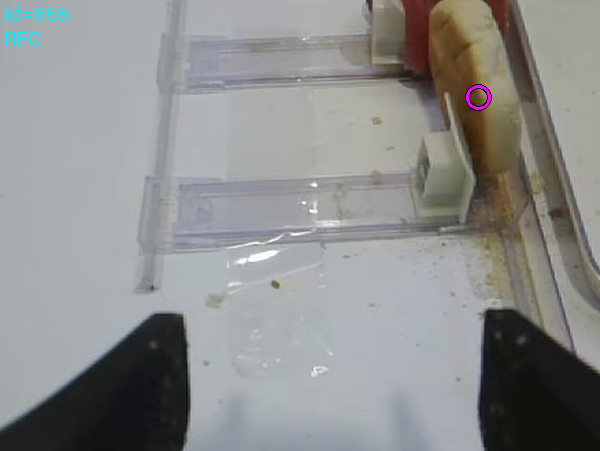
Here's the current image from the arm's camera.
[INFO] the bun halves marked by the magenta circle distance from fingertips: 17cm
